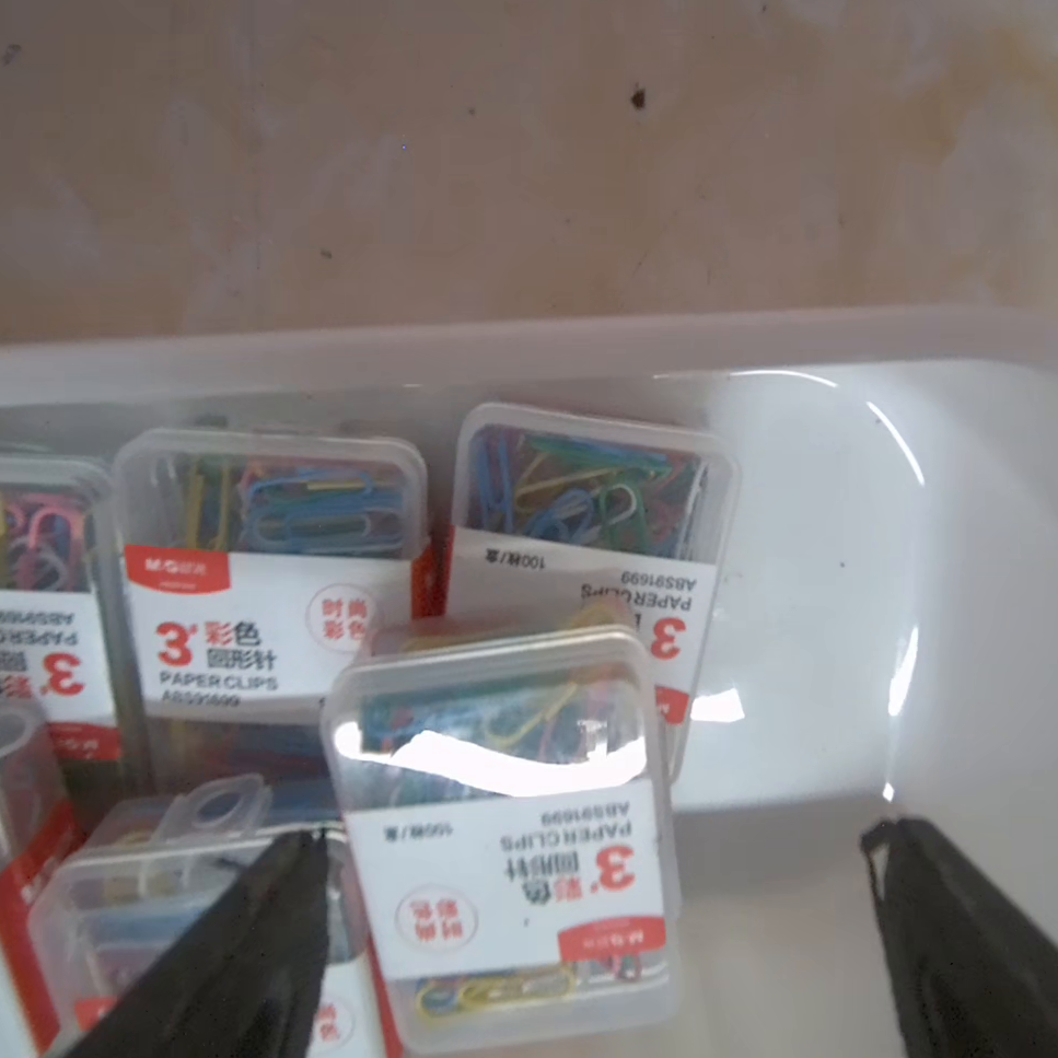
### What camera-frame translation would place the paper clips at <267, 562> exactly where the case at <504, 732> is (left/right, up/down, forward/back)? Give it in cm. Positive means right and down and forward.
(4.3, 2.4, -1.1)

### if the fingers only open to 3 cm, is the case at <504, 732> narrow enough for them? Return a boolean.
false

